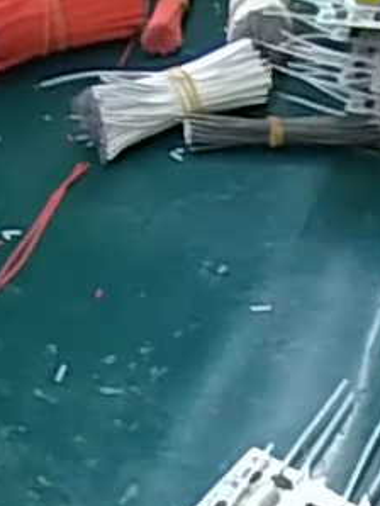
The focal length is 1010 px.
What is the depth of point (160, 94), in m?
0.452
